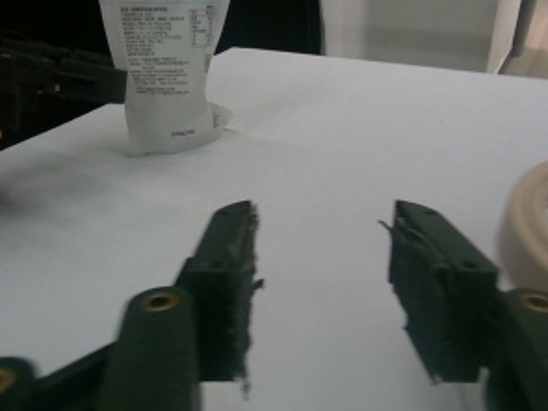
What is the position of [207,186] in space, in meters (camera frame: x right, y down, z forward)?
(-0.050, -0.014, 0.310)

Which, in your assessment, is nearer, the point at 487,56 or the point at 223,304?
the point at 223,304

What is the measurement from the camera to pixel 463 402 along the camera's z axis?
0.161 metres

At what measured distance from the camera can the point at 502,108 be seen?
0.358 metres

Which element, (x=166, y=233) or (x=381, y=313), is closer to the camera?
(x=381, y=313)

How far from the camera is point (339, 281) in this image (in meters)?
0.221

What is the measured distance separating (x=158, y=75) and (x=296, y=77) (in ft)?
0.654

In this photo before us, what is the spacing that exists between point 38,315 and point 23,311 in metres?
0.011

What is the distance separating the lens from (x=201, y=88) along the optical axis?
1.117 ft

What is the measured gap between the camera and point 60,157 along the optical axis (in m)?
0.377

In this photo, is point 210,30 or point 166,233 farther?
point 210,30

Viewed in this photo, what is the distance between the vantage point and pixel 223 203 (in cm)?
29.2

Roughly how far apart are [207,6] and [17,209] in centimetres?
21.2

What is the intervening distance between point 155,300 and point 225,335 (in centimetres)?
1.5

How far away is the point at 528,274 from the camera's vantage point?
10.4 cm

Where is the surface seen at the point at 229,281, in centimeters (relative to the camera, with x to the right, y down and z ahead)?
(-0.8, 1.4, 7.5)

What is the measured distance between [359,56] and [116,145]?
1.624 m

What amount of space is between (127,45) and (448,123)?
0.885 feet

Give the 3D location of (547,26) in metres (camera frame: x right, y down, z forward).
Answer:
(1.571, -1.026, 2.255)

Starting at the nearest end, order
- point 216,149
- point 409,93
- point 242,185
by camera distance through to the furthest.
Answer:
point 242,185 < point 216,149 < point 409,93

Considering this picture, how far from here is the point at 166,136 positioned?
34.9 centimetres

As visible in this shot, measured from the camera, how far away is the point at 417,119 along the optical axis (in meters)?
0.359

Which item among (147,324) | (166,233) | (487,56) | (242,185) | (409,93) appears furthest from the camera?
(487,56)
